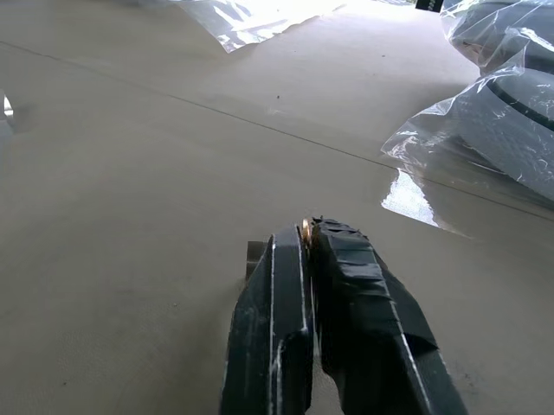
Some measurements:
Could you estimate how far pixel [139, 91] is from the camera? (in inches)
approx. 9.7 inches
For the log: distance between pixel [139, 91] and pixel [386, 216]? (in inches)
approx. 7.5 inches
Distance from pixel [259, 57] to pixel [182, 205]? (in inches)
approx. 8.2 inches
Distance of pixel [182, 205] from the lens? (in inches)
approx. 6.5 inches
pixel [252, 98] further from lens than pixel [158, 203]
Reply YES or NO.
YES
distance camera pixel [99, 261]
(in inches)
approx. 5.3 inches
